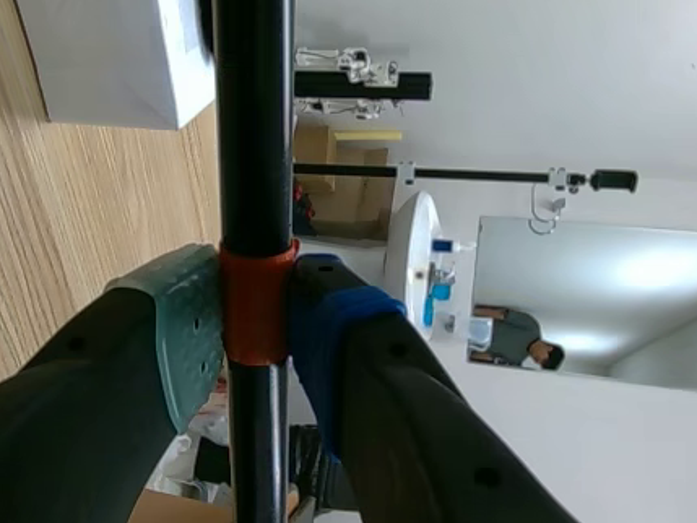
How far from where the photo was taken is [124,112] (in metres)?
0.32

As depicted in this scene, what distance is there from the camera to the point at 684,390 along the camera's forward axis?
2.30 m

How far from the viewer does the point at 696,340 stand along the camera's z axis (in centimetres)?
234.4

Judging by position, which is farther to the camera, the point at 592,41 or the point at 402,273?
the point at 402,273

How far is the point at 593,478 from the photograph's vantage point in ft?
7.47

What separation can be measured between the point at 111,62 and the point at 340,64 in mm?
1556

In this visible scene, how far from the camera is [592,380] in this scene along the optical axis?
2.37 m

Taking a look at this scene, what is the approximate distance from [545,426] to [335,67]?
147.8 centimetres

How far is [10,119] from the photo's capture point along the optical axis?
0.31 meters

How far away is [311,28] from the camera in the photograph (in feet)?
6.65

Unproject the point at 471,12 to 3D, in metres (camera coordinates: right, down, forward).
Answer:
(0.364, -0.739, 1.889)

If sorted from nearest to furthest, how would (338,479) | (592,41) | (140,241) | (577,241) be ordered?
(140,241) → (592,41) → (338,479) → (577,241)

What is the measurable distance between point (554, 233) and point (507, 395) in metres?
0.66

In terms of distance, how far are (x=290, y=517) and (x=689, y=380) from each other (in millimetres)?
1965

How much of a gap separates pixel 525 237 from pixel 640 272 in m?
0.44

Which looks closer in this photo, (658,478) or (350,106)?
(350,106)

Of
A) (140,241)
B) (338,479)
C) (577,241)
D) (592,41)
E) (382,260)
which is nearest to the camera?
(140,241)

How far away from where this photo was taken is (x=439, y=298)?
8.139 ft

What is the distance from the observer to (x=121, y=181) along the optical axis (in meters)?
0.41

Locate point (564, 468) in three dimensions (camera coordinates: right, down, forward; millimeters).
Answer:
(768, 740, 2304)

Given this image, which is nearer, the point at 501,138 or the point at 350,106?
the point at 350,106

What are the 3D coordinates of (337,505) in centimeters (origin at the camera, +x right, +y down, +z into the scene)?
(-4.0, 82.2, 214.0)

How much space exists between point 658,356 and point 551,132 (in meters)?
0.90
